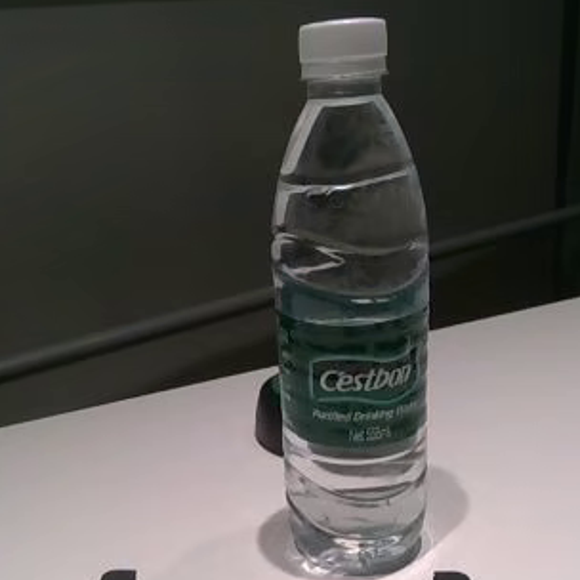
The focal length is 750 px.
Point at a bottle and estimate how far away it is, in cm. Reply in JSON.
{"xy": [352, 248], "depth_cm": 26.2}
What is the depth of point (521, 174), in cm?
110.6
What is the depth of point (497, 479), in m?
0.378
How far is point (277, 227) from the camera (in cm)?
27.8
